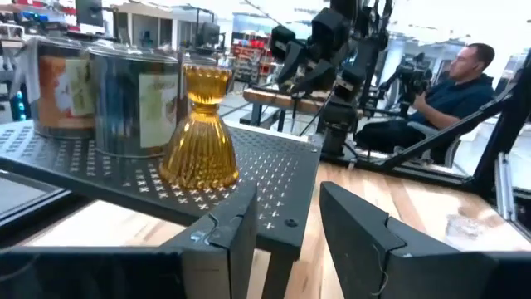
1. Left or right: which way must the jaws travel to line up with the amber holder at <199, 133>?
Left, I think.
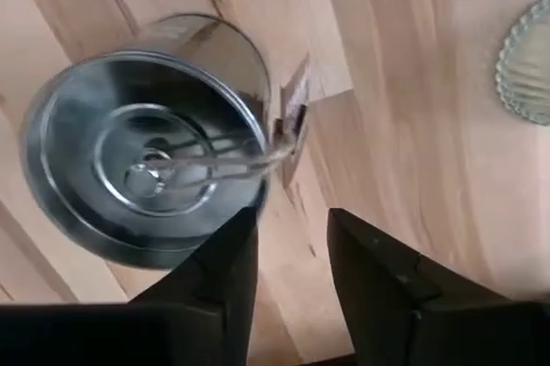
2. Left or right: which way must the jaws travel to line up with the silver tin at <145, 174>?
Left, I think.
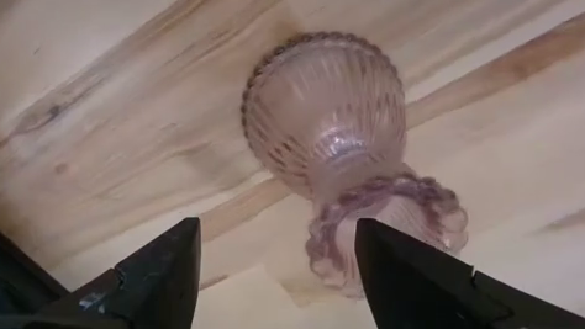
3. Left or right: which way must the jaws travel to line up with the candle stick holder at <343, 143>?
Right, I think.
